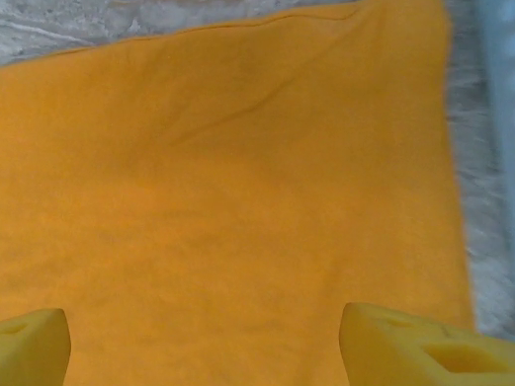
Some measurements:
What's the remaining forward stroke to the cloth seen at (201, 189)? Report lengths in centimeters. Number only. 8.9
